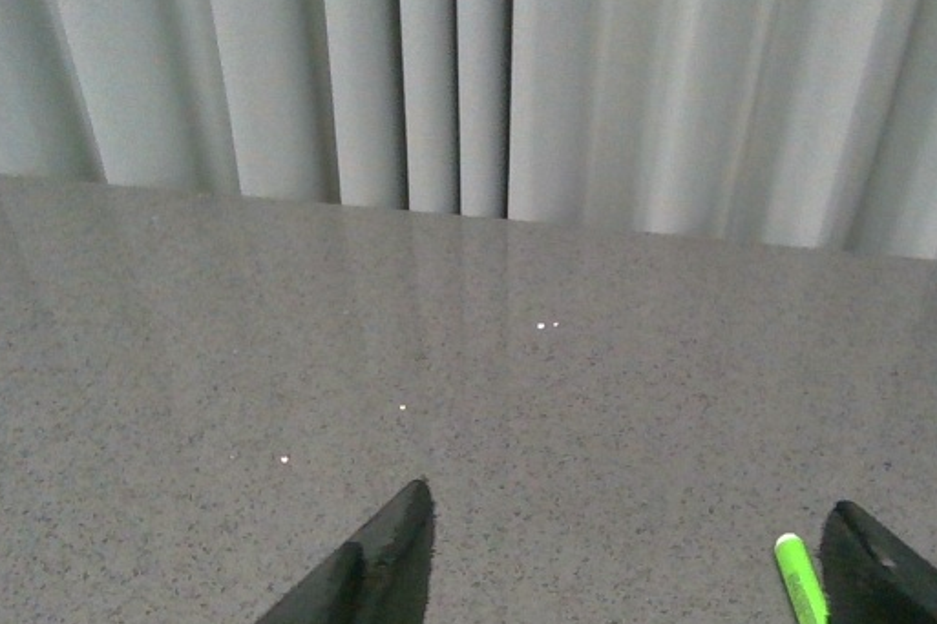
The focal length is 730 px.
end effector line-up move for the green marker (cm; count left and down as positive): [-11, 20]
the green marker camera range (cm): 34
